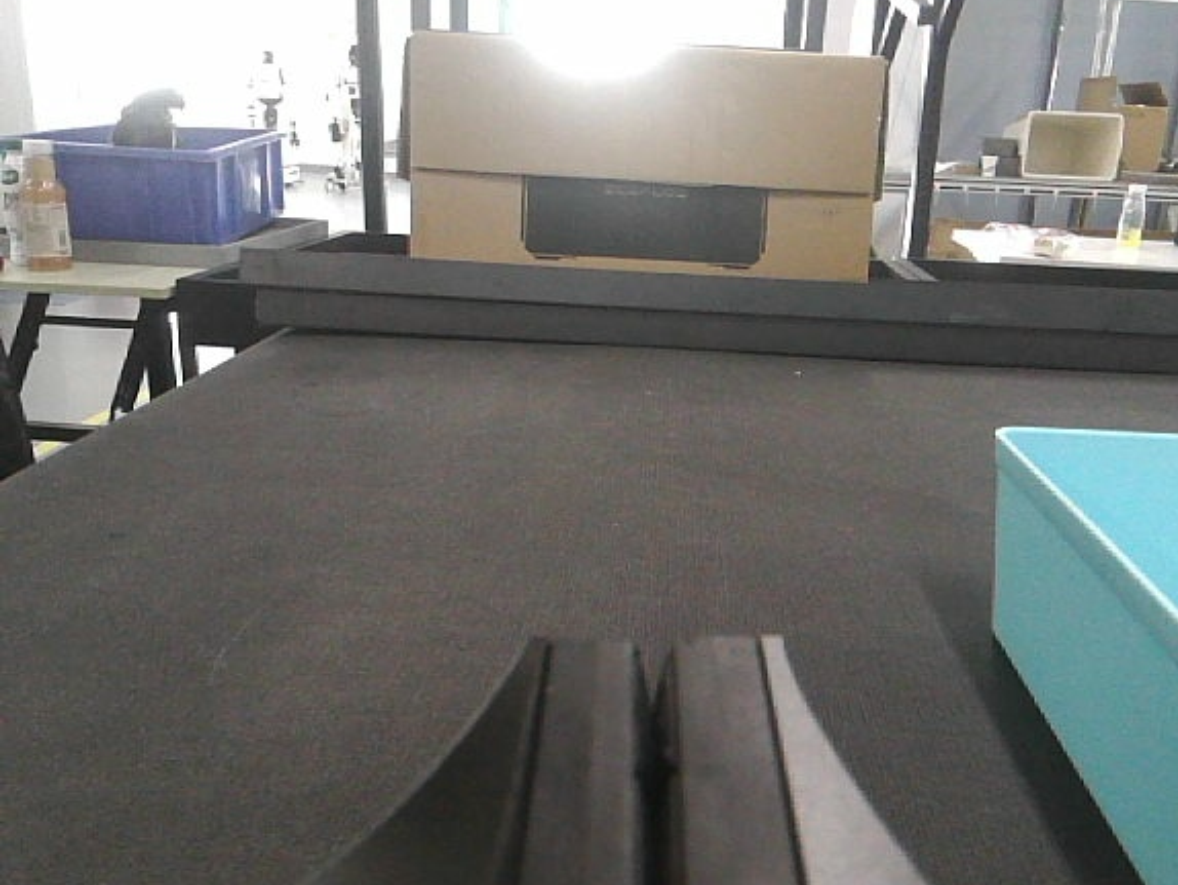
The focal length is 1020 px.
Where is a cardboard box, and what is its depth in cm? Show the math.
Position in the image: (647, 152)
Opposite edges: (410, 144), (881, 170)
Span in the image = √((881 - 410)² + (170 - 144)²) = 472 px
True span ≈ 45.9 cm
Distance = focal length · true span / span in the image = 1020 · 45.9 / 472 = 99.2 cm
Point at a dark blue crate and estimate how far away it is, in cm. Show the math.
Position in the image: (154, 183)
Opposite edges: (153, 244), (156, 147)
Span in the image = √((156 - 153)² + (244 - 147)²) = 97 px
True span ≈ 13.0 cm
Distance = focal length · true span / span in the image = 1020 · 13.0 / 97 = 136.7 cm
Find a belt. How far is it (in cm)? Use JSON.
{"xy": [413, 524], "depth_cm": 57.2}
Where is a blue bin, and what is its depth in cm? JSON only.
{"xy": [1170, 647], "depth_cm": 29.9}
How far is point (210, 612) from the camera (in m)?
0.465
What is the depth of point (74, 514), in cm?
56.3
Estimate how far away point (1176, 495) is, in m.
0.479
